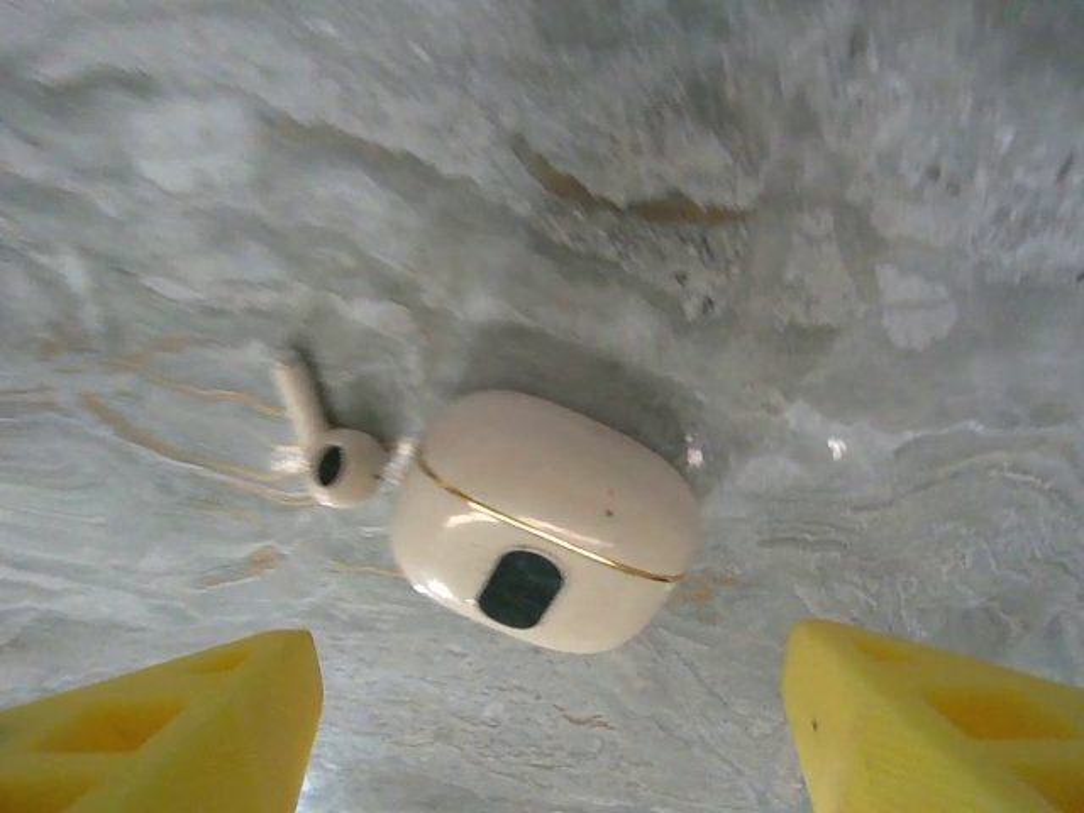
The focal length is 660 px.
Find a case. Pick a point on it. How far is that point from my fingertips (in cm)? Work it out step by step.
Where the fingertips would meet: at (551, 657), depth ≈ 9.3 cm
Case: at (546, 517), depth ≈ 10.9 cm
Ahead = object depth - fingertip depth = 10.9 - 9.3 = 1.6 cm
Right of the fingertips ≈ -0.1 cm
Down from the fingertips ≈ -1.7 cm
Total distance = √(ahead² + right² + down²) = √(1.6² + (-0.1)² + (-1.7)²) = 2.3 cm
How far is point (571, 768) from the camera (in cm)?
17.2
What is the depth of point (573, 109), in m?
0.102
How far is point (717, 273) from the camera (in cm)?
11.1
